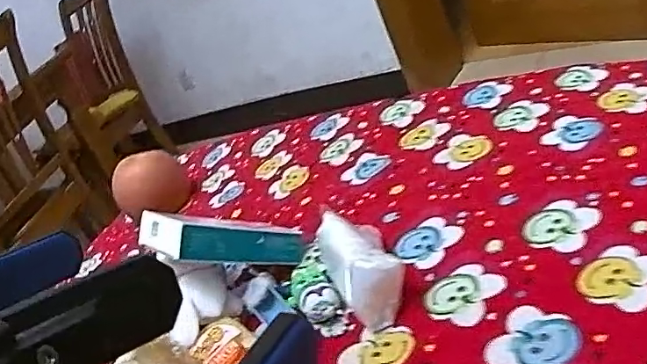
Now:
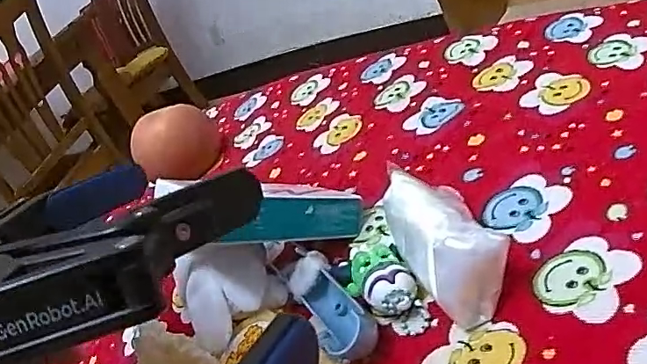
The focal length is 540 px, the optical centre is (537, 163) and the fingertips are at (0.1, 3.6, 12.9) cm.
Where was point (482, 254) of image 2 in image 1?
[382, 273]
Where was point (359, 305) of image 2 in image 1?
[296, 313]
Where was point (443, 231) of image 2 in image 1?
[355, 256]
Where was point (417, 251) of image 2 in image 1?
[339, 273]
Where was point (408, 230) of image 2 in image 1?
[334, 257]
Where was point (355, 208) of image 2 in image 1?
[296, 241]
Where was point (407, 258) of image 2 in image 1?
[333, 279]
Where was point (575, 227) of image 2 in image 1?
[461, 257]
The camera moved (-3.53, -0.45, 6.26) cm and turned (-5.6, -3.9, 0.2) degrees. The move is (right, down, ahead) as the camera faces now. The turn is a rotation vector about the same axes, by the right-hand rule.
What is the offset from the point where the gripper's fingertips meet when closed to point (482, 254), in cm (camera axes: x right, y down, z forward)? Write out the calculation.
Same point in image 1: (382, 273)
Lens distortion: too large to triangulate
Depth by eye ≈ 17.8 cm
Right of the camera = (x - centre x) * depth / focal length = (482 - 537) * 17.8 / 540 = -1.8 cm
Down from the camera = (y - centre y) * depth / focal length = (254 - 163) * 17.8 / 540 = 3.0 cm
Offset = (right, down, depth) - fingertips = (-1.8, 3.0, 17.8) - (0.1, 3.6, 12.9) = (-1.9, -0.6, 4.9) cm
Between the fingers? no
